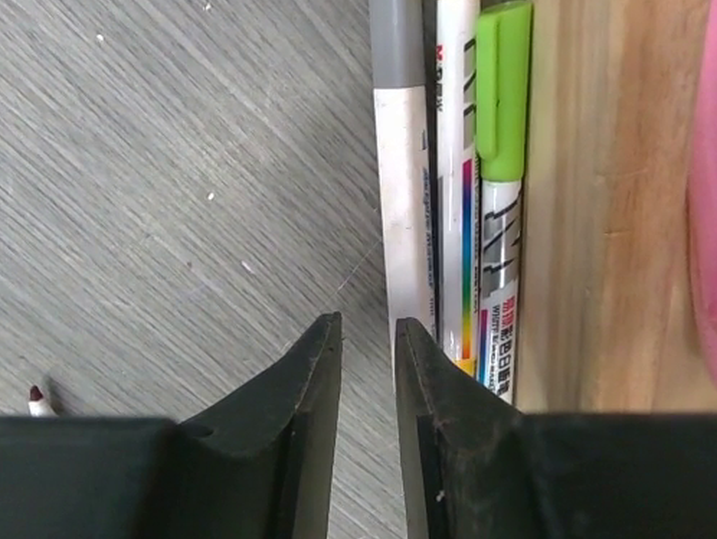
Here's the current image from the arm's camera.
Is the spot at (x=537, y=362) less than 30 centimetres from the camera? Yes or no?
yes
